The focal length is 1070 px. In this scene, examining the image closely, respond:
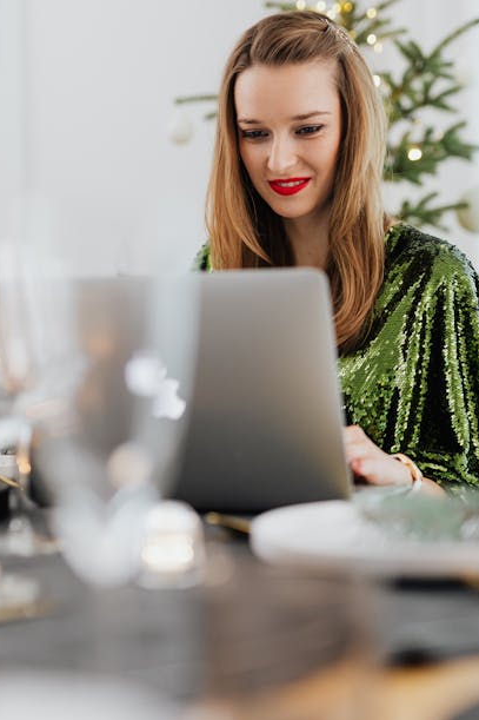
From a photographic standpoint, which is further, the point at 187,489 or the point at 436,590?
the point at 187,489

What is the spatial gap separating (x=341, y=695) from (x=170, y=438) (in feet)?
2.14

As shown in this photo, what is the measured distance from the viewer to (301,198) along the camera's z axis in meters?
1.69

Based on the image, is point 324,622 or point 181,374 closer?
point 324,622

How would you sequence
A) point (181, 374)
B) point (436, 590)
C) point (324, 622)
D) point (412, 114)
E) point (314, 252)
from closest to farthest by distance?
point (324, 622) < point (436, 590) < point (181, 374) < point (314, 252) < point (412, 114)

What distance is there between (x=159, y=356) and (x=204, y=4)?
10.00 feet

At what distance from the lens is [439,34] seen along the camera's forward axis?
338 cm

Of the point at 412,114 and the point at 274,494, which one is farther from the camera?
the point at 412,114

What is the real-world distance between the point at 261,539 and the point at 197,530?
170 millimetres

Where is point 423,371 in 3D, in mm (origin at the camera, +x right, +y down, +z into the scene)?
(273, 18, 1591)

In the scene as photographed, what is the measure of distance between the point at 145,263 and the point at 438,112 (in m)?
2.77

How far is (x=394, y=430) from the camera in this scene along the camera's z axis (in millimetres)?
1578

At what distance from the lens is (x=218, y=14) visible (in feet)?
12.1

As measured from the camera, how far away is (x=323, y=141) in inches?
65.4

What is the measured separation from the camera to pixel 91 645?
0.48 m

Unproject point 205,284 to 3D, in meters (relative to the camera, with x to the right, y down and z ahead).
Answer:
(-0.03, -0.06, 0.92)

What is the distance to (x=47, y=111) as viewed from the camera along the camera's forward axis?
3.62m

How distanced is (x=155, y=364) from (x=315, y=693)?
2.02ft

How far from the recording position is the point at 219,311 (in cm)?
92

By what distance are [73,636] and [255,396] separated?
0.42 m

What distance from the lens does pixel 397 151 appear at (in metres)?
2.59

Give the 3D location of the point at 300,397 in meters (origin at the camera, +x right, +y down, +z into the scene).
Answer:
(0.05, 0.03, 0.91)

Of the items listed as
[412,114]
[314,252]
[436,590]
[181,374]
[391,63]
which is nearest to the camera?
[436,590]
